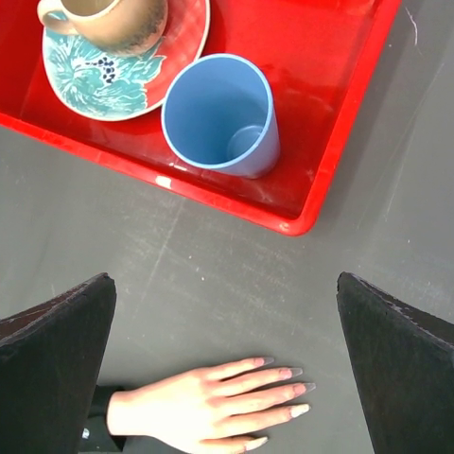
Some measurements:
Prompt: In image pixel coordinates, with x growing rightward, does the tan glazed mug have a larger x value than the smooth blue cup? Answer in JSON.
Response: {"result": "no"}

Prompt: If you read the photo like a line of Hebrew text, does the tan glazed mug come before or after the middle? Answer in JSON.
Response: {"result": "after"}

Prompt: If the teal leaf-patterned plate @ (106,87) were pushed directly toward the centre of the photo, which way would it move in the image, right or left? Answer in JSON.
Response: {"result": "right"}

